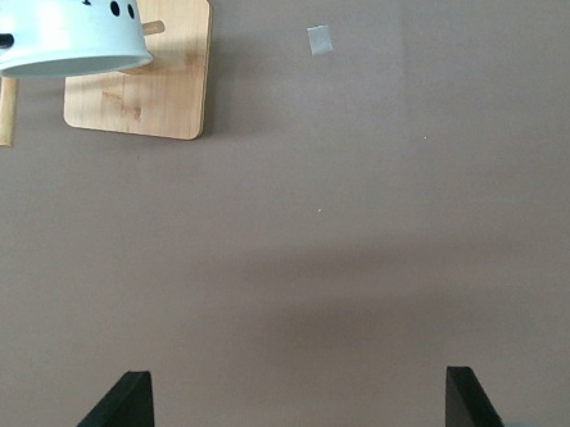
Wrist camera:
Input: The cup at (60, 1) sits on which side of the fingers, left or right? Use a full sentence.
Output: Relative to my fingers, the cup at (60, 1) is on my left.
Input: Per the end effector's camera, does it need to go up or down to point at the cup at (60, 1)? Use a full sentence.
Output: To be aimed dead at the cup at (60, 1), I should move in my camera view up.
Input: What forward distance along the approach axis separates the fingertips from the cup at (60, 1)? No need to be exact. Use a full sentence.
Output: The forward distance from the fingertips along the gripper's pointing direction to the cup at (60, 1) is 137 mm.
